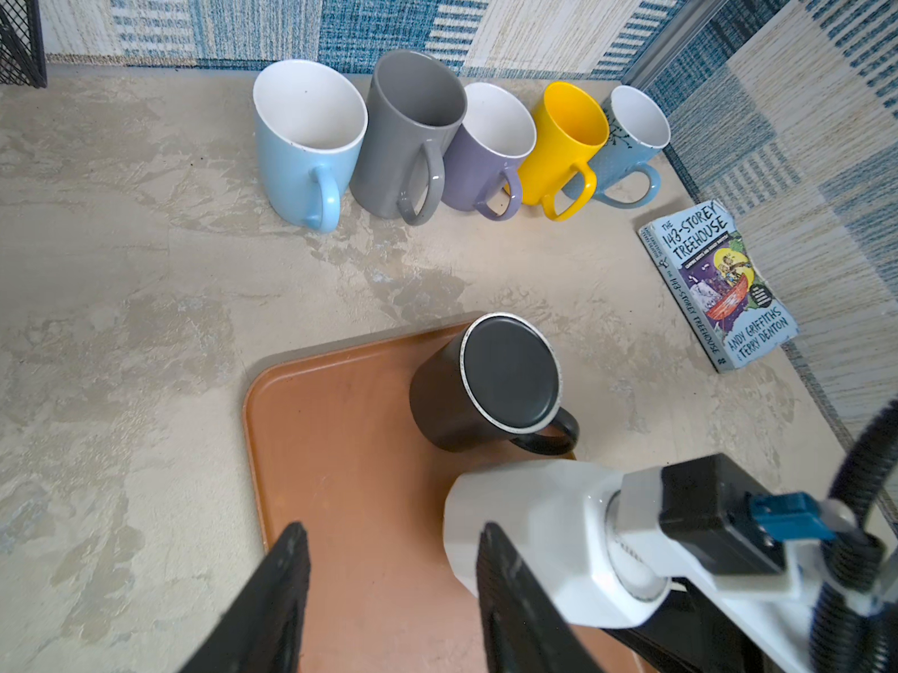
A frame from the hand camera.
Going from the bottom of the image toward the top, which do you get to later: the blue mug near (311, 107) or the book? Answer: The blue mug.
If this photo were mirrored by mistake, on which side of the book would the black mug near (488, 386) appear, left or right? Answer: Right.
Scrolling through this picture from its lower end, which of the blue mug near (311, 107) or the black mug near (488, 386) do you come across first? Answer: The black mug.
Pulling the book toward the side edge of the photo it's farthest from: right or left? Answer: Left.
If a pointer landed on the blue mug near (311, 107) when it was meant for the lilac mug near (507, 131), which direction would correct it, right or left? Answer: Right.
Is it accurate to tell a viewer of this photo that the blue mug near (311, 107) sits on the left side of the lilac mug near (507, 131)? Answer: Yes.
